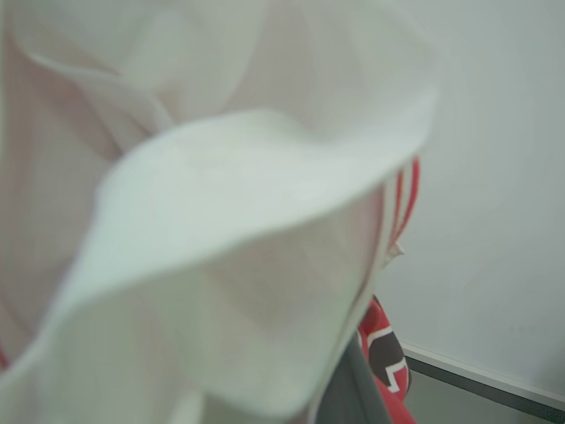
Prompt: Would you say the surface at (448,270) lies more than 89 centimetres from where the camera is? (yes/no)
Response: No.

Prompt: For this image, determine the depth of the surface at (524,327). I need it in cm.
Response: Looks like 45.3 centimetres.

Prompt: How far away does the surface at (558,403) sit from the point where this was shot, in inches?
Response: It's 18.1 inches away.

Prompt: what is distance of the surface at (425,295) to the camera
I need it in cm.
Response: Close to 54.2 centimetres.

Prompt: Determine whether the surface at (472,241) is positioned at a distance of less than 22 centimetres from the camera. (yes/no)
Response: No.

